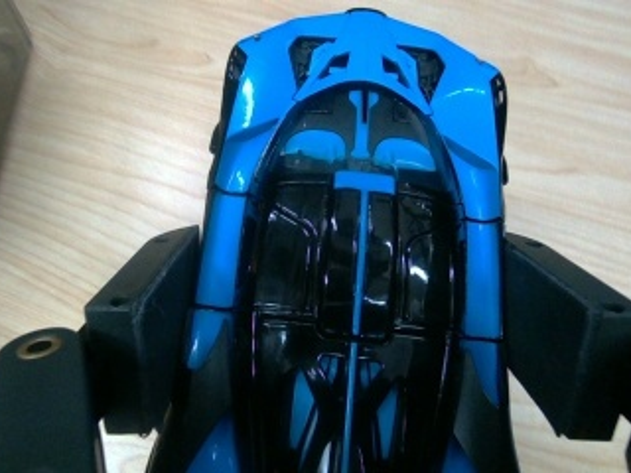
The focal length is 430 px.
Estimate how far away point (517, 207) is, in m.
0.23
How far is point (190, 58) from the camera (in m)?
0.28
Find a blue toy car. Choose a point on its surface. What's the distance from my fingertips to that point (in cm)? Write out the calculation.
Where the fingertips would meet: pixel (330, 261), depth ≈ 11.2 cm
Blue toy car: pixel (346, 353), depth ≈ 7.4 cm
Forward = object depth − fingertip depth = 7.4 − 11.2 = -3.8 cm
Right of the fingertips ≈ 0.0 cm
Down from the fingertips ≈ 1.4 cm
Distance = √(forward² + right² + down²) = √((-3.8)² + 0.0² + 1.4²) = 4.0 cm
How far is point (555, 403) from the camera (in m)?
0.07
